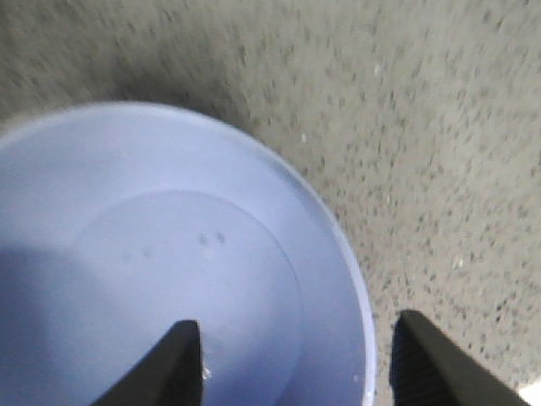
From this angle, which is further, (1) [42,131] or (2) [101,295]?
(2) [101,295]

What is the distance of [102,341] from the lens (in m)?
0.221

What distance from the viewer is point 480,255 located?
0.726ft

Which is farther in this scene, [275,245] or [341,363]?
[275,245]

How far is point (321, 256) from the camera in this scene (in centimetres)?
18.9

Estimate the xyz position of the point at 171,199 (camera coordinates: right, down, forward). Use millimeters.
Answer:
(-41, -1, 221)

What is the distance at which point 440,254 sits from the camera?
22.3 centimetres

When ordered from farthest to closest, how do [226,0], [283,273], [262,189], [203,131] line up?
[226,0] → [283,273] → [262,189] → [203,131]

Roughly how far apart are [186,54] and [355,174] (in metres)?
0.092

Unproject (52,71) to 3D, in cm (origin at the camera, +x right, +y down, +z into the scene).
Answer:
(-9.7, -5.9, 24.6)

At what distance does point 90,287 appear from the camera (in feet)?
0.728

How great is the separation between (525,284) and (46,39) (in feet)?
0.770

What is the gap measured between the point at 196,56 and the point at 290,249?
9.7 cm

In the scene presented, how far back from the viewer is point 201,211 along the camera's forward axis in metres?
0.221

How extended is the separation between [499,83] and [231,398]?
17.4 cm

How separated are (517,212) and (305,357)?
0.353ft

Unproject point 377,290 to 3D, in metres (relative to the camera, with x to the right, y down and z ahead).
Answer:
(0.046, 0.037, 0.225)

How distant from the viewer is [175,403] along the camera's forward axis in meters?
0.092

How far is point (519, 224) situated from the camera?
0.220 meters

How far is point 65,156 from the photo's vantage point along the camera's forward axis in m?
0.193

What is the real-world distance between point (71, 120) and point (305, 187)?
79 mm

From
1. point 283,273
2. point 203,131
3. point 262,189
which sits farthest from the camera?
point 283,273

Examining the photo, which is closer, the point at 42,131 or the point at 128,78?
the point at 42,131
